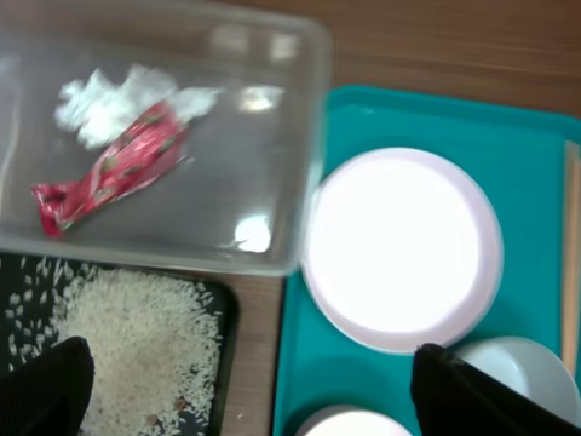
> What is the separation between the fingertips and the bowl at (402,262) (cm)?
Approximately 31.5 cm
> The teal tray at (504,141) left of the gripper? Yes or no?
No
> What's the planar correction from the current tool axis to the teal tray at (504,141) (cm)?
25.2 cm right, 3.0 cm down
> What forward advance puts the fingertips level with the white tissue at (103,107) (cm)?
Approximately 25.2 cm
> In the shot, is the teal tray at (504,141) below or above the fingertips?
Above
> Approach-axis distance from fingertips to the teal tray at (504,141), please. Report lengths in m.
Approximately 0.319 m
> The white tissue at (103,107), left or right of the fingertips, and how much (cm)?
12.2 cm left
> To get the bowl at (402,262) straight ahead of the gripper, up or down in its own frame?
Down
